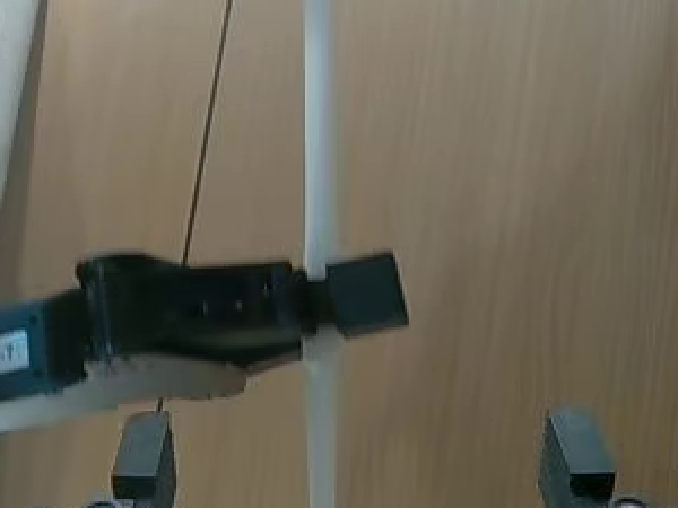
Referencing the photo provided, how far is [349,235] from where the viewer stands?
22.53 inches

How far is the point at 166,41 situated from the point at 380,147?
0.898 ft

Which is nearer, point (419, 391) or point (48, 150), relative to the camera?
point (419, 391)

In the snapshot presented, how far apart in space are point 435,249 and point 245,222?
173mm

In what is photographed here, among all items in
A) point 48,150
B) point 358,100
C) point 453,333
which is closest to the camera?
point 453,333

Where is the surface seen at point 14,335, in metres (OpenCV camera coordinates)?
(-0.084, 0.021, 0.227)

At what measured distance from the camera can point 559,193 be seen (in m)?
0.470

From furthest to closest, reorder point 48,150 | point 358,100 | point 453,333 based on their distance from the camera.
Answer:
point 48,150 → point 358,100 → point 453,333

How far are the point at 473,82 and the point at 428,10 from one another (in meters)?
0.065

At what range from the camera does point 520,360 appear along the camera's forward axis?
0.470 meters

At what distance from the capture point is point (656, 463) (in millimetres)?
410

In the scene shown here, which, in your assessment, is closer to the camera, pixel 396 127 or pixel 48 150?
pixel 396 127

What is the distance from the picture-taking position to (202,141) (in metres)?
0.688

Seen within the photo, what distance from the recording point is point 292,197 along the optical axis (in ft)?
1.993

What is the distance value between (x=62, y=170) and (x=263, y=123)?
29.3cm

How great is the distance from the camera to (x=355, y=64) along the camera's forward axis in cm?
58.8

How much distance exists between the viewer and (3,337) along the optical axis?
0.749 ft

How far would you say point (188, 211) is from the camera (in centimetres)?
68.8

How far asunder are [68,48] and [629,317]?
2.121ft

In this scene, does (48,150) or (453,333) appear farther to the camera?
(48,150)

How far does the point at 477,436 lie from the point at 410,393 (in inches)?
2.09

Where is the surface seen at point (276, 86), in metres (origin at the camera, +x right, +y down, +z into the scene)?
(-0.045, -0.120, 0.636)

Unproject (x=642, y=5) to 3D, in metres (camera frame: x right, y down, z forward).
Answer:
(0.152, -0.125, 0.452)
